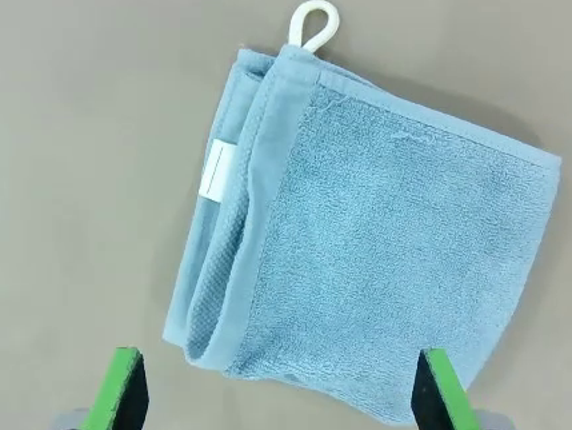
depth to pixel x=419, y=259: 25.0 cm
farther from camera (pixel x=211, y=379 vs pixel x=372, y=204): pixel x=211, y=379
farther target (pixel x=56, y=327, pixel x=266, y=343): pixel x=56, y=327
